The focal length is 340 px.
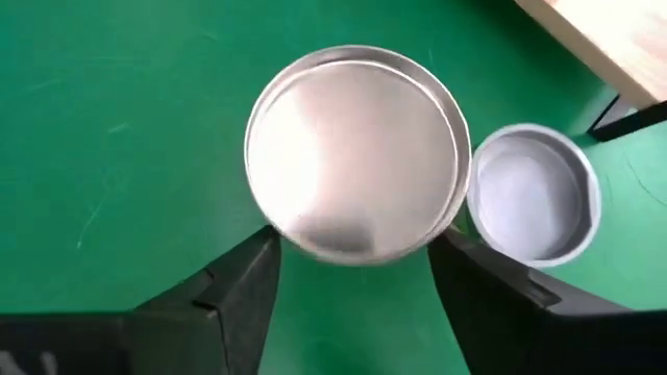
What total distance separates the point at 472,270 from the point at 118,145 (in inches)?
7.73

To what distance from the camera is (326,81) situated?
0.11 meters

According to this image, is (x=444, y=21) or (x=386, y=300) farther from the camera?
(x=444, y=21)

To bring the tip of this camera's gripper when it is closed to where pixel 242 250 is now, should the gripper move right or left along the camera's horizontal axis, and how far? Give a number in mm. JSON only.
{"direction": "left", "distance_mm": 33}

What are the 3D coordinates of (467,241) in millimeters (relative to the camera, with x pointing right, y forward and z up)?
(37, 91, -15)

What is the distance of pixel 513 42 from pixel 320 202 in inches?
8.16

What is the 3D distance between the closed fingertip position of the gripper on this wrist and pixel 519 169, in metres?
0.09

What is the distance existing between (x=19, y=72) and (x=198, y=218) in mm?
136

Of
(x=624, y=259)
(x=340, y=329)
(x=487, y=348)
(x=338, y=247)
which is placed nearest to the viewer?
(x=487, y=348)

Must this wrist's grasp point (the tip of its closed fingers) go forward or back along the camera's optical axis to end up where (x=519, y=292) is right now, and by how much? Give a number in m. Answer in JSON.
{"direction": "back", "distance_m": 0.045}

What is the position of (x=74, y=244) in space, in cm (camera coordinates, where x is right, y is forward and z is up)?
(-13.8, 18.2, -3.1)

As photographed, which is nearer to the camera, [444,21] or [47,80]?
[47,80]

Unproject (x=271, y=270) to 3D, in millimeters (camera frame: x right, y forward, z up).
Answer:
(-16, 93, -23)

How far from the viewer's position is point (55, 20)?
0.667 feet

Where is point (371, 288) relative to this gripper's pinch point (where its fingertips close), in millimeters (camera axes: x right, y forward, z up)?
(12, 82, -38)

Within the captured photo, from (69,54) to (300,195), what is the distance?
0.19m

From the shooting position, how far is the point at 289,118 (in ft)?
0.35

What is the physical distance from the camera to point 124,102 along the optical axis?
198mm

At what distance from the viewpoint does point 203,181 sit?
194 millimetres

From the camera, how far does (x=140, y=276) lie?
182 millimetres

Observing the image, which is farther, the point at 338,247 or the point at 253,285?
the point at 338,247

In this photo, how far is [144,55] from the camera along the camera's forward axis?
0.669 ft

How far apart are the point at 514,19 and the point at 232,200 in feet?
0.73

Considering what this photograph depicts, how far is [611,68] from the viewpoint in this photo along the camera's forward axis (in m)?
0.18

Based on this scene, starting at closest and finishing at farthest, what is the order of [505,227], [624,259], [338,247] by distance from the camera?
[338,247] → [505,227] → [624,259]

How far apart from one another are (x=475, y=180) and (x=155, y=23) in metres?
0.21

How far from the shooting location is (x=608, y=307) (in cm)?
6.0
